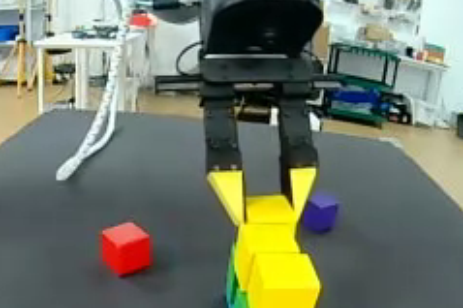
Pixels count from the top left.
1. is the red cube @ (123, 245) over 20 mm wide
Return a boolean.
true
2. How far apart, point to point, are the red cube @ (123, 245) and the yellow cube @ (281, 293)?
approximately 158 mm
3. Which is farther from the spot the photo was taken from, the purple cube @ (320, 210) or the yellow cube @ (281, 293)?
the purple cube
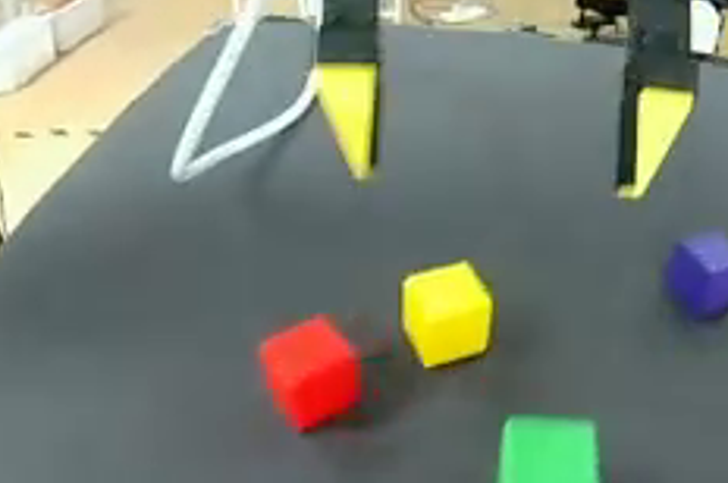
4. How far apart, point to point, are the purple cube @ (704, 271) and the red cube @ (305, 362)?
approximately 200 mm
5. Which is farther from the spot the photo was taken from, the red cube @ (305, 362) or the purple cube @ (704, 271)?
the purple cube
